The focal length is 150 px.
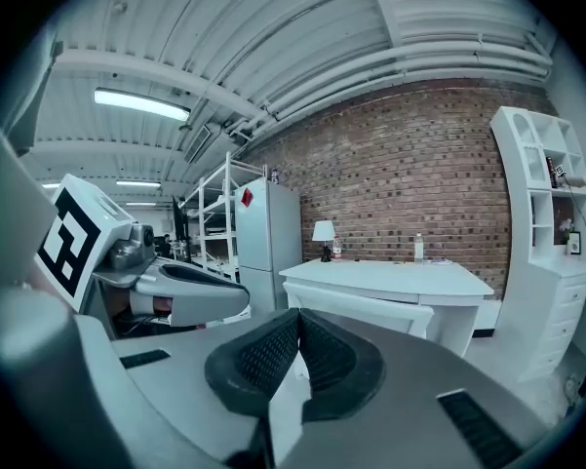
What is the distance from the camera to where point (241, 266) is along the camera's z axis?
153.4 cm

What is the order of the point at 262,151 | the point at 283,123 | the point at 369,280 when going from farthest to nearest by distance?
the point at 262,151 → the point at 283,123 → the point at 369,280

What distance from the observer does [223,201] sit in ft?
5.325

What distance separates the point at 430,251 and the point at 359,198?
0.807 m

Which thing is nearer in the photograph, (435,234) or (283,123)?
(435,234)

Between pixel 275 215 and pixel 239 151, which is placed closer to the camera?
pixel 275 215

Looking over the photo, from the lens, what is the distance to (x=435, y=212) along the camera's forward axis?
2.992 feet

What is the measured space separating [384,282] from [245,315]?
1061mm

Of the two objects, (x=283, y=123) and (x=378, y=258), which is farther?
(x=283, y=123)

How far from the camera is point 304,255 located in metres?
1.763

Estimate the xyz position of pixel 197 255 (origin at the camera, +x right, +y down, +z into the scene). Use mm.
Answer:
(-2123, 468, 2934)

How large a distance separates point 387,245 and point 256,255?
1.224 meters

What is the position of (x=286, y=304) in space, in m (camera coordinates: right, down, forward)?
(-0.075, 0.732, 1.438)

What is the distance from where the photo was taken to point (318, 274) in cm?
94.4

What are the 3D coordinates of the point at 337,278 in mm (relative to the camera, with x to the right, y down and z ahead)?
(270, 266, 840)

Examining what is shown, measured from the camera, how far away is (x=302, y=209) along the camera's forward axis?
5.759 ft

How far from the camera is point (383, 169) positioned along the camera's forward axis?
1.163 m

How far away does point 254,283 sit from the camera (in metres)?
1.420

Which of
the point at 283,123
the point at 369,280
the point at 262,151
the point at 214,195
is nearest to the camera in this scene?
the point at 369,280

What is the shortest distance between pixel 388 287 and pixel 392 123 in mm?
1497

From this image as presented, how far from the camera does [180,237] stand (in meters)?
2.127

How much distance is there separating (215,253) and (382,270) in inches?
114.01

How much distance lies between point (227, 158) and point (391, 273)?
195.5 centimetres
